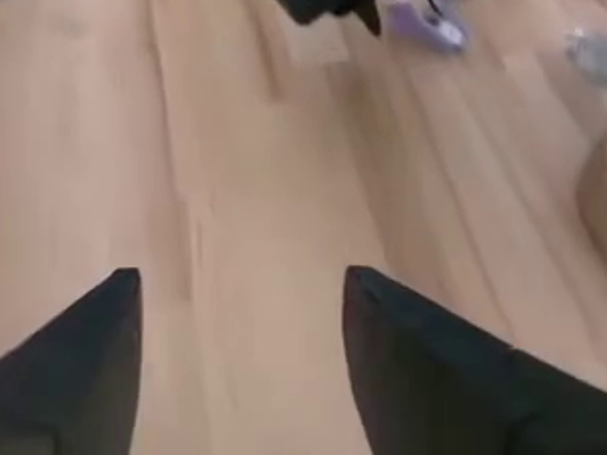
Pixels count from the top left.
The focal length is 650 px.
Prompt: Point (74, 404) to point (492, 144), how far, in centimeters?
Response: 39.8

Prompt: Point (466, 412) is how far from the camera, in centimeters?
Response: 7.3

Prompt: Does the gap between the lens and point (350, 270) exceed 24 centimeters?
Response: nope

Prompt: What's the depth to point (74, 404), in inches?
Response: 2.4

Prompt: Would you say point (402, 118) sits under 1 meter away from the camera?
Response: yep

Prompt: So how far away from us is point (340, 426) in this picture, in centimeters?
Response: 33.5

